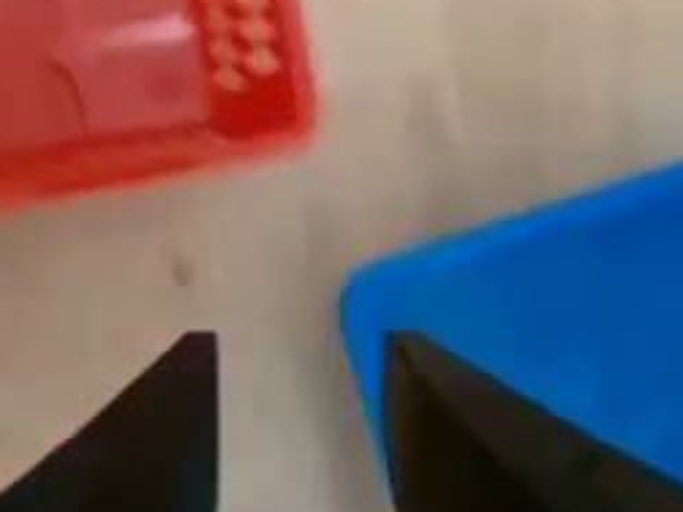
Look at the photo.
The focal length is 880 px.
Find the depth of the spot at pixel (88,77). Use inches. 8
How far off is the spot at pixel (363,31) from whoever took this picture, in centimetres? 24
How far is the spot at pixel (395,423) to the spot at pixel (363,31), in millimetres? 157
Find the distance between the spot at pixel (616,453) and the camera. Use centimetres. 8
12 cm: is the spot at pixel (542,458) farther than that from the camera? No
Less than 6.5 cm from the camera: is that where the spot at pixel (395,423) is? No
